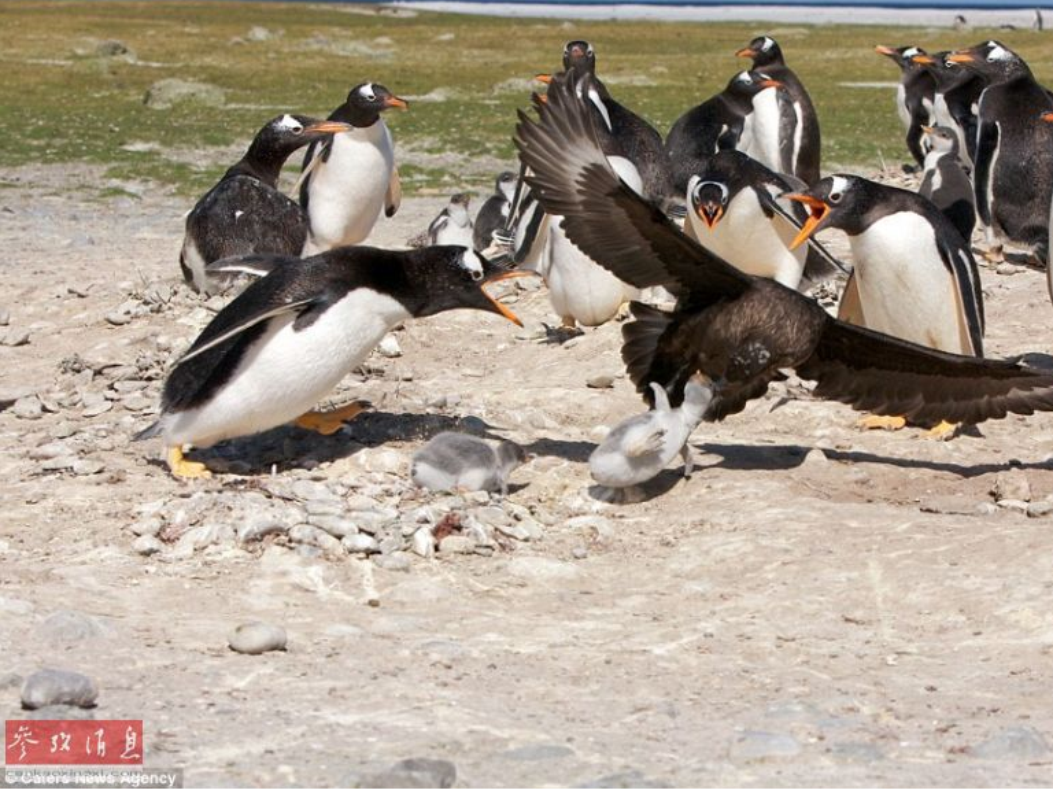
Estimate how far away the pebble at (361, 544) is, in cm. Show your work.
Edge pixels: (340, 541), (379, 544)
Real size ≈ 12.5 cm
Size in pixels = √((379 − 340)² + (544 − 541)²) = 39 px
Focal length ≈ 1650 px
Depth = focal length × real size / size in pixels = 1650 × 12.5 / 39 = 528.8 cm
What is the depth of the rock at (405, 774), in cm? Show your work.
Edge pixels: (354, 783), (455, 783)
Real size ≈ 20.9 cm
Size in pixels = 455 − 354 = 101 px
Depth = focal length × real size / size in pixels = 1650 × 20.9 / 101 = 341.4 cm
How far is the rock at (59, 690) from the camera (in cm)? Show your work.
Edge pixels: (20, 692), (98, 690)
Real size ≈ 18.1 cm
Size in pixels = √((98 − 20)² + (692 − 690)²) = 78 px
Depth = focal length × real size / size in pixels = 1650 × 18.1 / 78 = 382.9 cm
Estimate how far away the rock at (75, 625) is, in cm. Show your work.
Edge pixels: (39, 627), (104, 627)
Real size ≈ 17.2 cm
Size in pixels = 104 − 39 = 65 px
Depth = focal length × real size / size in pixels = 1650 × 17.2 / 65 = 436.6 cm
